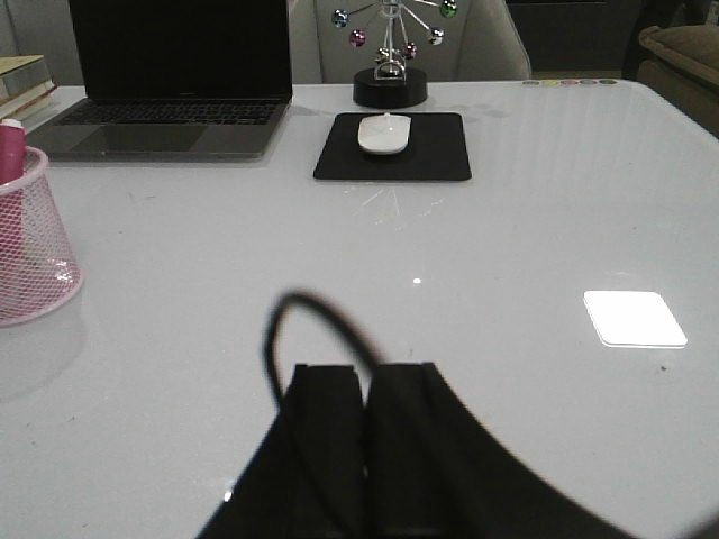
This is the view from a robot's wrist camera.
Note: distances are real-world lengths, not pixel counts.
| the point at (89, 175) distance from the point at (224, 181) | 14.9 centimetres |
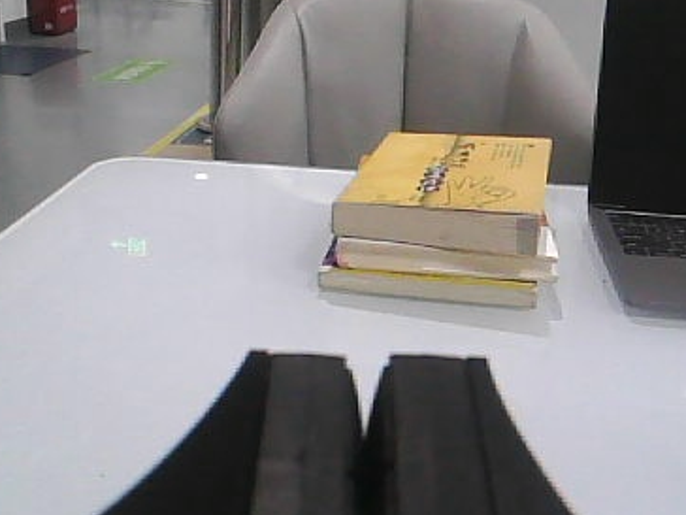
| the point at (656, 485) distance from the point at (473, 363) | 38.1 centimetres |
